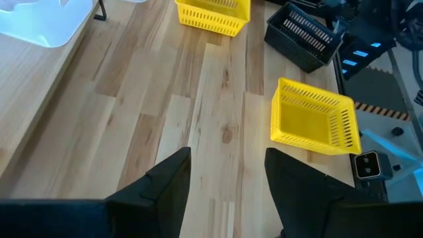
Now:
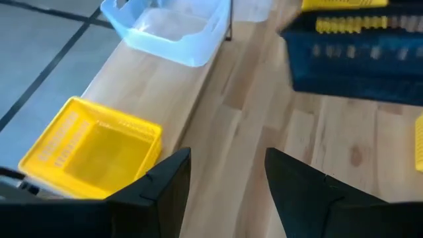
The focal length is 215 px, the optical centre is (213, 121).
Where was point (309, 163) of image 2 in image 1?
[185, 145]
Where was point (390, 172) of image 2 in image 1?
[252, 145]
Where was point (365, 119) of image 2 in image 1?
[235, 101]
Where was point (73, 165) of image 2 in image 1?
out of view
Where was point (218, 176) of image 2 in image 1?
[87, 172]
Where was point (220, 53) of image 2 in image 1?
[92, 34]
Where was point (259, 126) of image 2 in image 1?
[135, 113]
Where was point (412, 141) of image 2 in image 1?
[269, 117]
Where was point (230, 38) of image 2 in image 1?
[104, 18]
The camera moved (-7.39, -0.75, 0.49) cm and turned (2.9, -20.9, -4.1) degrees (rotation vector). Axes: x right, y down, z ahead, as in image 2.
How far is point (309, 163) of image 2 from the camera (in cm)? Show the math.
Match in image 1: (185, 145)
Lens distortion: small
Corrected for the turn = (185, 145) rotated by (-2.9, 20.9, 4.1) degrees = (262, 158)
Disparity in x = 262 - 309 = -47 px
Pixels from centre = 262 - 213 = 49 px
Depth = (focal length * move right - pixels from centre * move ahead) / disparity = (215 * (-7.39) - 49 * 0.49) / (-47) = (-1588.85 - 24.01) / (-47) = -1612.86 / (-47) = 34.3 cm
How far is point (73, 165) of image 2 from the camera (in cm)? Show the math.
Match in image 1: out of view, so can't triangulate
Depth by eye ≈ 32.5 cm
